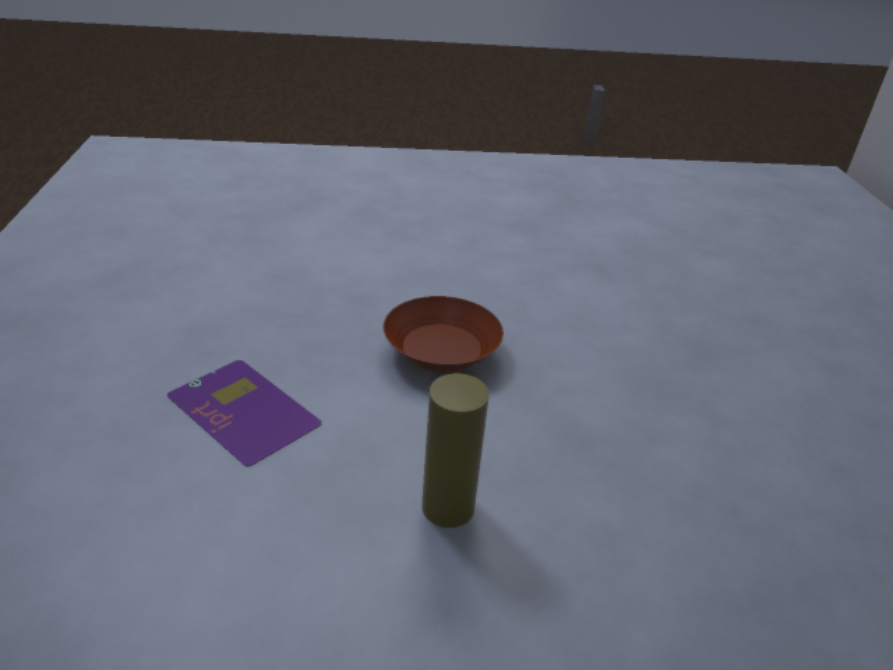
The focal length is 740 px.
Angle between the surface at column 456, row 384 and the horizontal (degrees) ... 0 deg
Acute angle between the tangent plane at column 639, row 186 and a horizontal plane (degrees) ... 0 deg
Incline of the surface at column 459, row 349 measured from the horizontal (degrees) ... 0 deg
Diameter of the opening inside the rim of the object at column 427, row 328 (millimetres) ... 79 mm
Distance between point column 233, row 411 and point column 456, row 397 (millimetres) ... 166 mm
